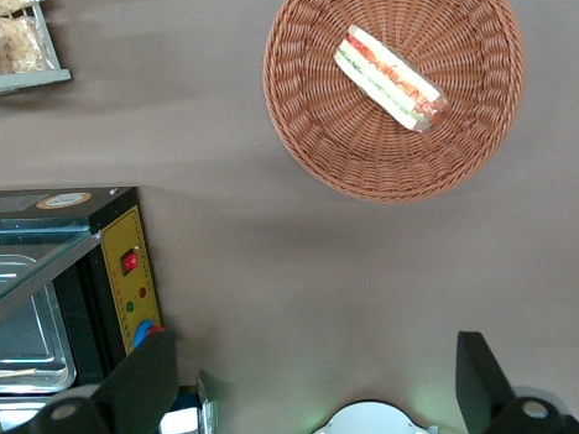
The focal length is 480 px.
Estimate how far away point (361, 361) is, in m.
0.716
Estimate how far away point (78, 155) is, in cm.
63.5
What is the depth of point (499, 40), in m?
0.531
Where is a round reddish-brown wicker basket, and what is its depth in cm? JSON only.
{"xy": [302, 129], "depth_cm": 58.5}
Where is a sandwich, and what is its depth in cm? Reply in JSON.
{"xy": [390, 79], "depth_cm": 49.9}
